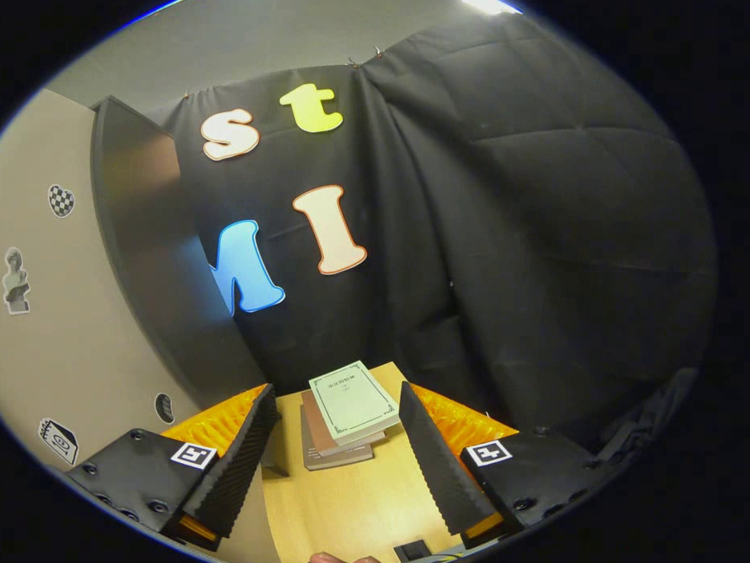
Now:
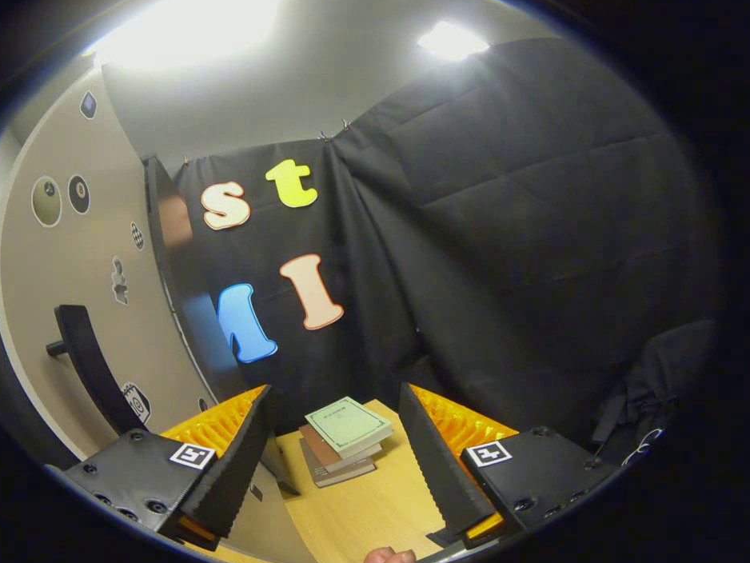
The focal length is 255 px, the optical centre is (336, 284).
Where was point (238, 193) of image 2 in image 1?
[246, 120]
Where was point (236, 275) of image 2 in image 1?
[239, 210]
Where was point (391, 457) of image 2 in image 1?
[393, 445]
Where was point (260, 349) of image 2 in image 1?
[264, 297]
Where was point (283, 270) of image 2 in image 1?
[297, 203]
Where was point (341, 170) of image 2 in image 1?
[373, 96]
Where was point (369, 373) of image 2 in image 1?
[389, 330]
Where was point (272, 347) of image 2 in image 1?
[279, 294]
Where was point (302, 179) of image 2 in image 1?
[325, 103]
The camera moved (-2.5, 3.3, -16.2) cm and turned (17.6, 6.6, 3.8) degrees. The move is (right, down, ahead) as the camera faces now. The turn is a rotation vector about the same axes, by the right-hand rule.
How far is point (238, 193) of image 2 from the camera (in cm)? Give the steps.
Match in image 1: (246, 120)
Lens distortion: too large to triangulate
Depth by eye ≈ 95.9 cm
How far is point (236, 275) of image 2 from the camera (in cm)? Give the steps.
Match in image 1: (239, 210)
Lens distortion: too large to triangulate
Depth by eye ≈ 89.5 cm
